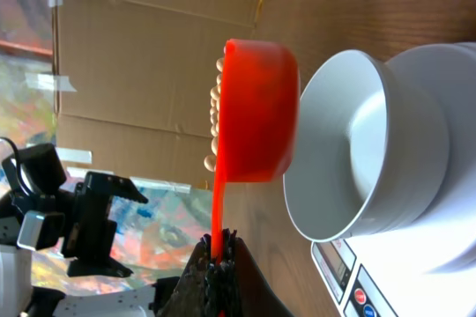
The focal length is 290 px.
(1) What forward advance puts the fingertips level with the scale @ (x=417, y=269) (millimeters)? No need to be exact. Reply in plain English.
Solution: The axial distance from the jaws to the scale is 50 mm.
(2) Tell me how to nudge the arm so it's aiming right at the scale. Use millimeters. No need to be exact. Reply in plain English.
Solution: For the TCP to aim directly at the scale, the required in-plane correction is 118 mm right and 55 mm down.
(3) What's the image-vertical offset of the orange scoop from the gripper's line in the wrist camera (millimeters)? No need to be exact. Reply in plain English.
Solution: From the hand camera's perspective, the orange scoop is offset from the gripper centerline by 44 mm up.
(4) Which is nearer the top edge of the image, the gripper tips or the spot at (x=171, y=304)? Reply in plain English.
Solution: The gripper tips are nearer the top of the image than the spot at (x=171, y=304).
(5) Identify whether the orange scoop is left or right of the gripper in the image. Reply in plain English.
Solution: Horizontally, the orange scoop is offset from the gripper to the right.
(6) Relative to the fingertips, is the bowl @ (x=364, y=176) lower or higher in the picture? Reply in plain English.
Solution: The bowl @ (x=364, y=176) is higher in the picture.
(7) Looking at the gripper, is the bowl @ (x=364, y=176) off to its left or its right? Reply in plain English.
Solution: The side of the gripper that the bowl @ (x=364, y=176) is on is the right.
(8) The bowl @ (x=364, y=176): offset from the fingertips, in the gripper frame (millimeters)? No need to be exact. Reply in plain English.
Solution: Measured from the fingertips in gripper coordinates, the bowl @ (x=364, y=176) lies 108 mm right, 26 mm down and 108 mm forward.
